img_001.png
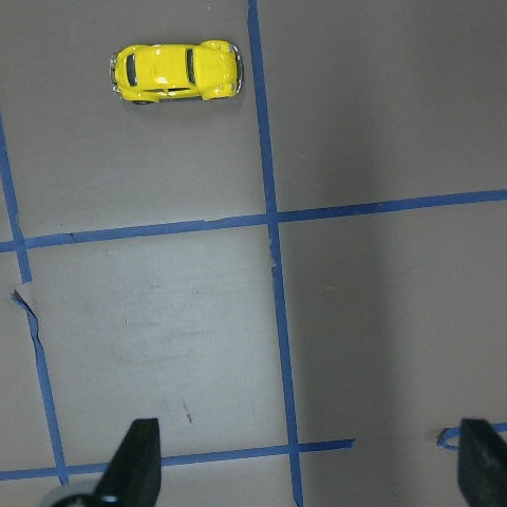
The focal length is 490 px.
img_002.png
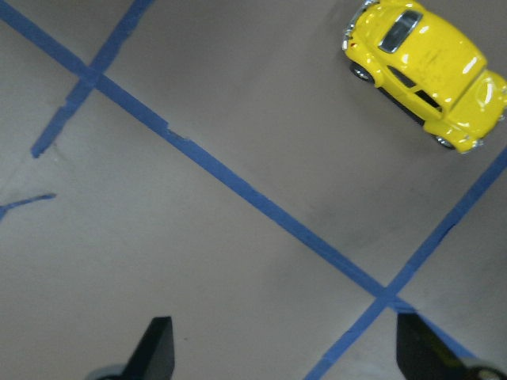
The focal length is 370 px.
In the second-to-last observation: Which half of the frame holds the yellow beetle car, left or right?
left
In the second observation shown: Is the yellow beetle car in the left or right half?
right
